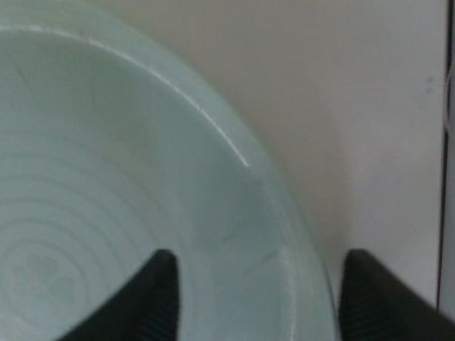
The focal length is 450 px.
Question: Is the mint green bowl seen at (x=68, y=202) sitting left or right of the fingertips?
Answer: Left.

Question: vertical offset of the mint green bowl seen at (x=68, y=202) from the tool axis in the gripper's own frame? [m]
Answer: Up by 0.002 metres.

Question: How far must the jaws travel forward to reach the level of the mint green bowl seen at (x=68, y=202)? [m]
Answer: Around 0.043 metres.

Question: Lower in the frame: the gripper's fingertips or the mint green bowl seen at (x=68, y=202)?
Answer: The gripper's fingertips.

